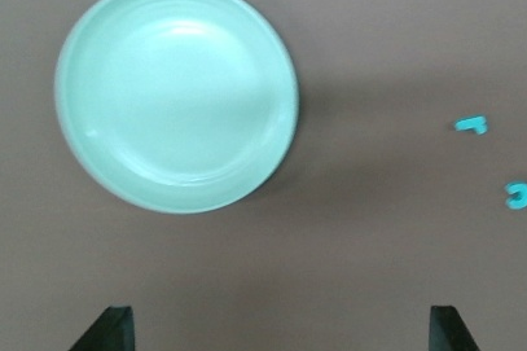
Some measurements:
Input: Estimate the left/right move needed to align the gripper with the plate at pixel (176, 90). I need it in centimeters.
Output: 11.0 centimetres to the left.
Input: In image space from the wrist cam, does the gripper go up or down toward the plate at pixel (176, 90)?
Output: Up.
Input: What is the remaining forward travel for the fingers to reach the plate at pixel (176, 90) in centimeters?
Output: Roughly 27.6 centimetres.
